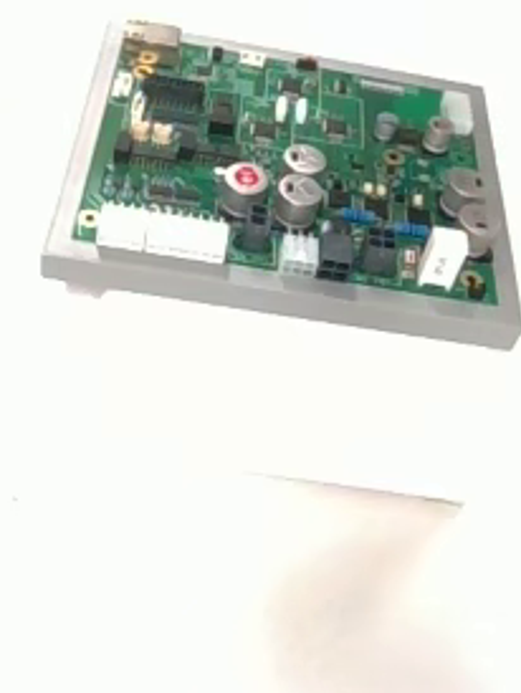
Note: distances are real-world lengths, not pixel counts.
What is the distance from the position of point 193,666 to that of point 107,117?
24.7 centimetres

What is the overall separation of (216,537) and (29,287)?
0.593ft

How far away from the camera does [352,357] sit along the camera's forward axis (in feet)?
1.42

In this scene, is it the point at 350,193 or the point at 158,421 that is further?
the point at 158,421

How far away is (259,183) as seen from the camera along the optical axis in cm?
41.4

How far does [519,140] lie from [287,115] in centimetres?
32.3

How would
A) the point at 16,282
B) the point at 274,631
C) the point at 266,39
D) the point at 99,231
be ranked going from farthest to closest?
the point at 266,39 > the point at 16,282 > the point at 274,631 > the point at 99,231

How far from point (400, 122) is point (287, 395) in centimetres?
14.2

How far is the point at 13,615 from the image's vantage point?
1.479 feet

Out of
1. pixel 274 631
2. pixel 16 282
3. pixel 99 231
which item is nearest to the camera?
pixel 99 231

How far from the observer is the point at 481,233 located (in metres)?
0.42

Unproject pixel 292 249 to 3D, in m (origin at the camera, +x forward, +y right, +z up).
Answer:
(0.398, 0.013, 0.040)

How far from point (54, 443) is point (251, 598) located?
0.409 feet

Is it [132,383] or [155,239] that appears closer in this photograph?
[155,239]

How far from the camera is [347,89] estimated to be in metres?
0.48

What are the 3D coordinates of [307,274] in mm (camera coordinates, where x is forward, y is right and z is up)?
(396, 19, 29)

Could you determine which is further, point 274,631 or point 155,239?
point 274,631

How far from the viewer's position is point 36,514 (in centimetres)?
48.1

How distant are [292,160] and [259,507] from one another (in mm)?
179

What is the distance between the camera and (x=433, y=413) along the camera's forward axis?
1.531ft

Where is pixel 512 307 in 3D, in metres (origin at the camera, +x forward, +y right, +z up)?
(0.410, 0.105, 0.017)

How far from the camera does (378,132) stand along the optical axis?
46.3cm

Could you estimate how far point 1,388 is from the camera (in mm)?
520
